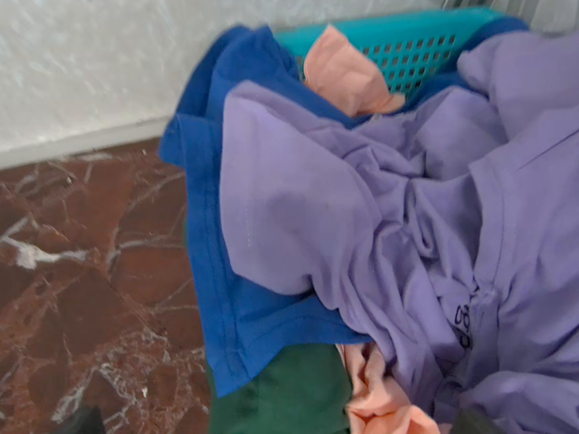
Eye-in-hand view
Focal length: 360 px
Sliding the teal basket @ (410,44) over to the lavender shirt @ (464,208) would move it in the image in this vertical direction: down.
To sit at the horizontal centre of the frame, the lavender shirt @ (464,208) should move left.
To come in line with the gripper, the teal basket @ (410,44) has to travel across the image to the left.
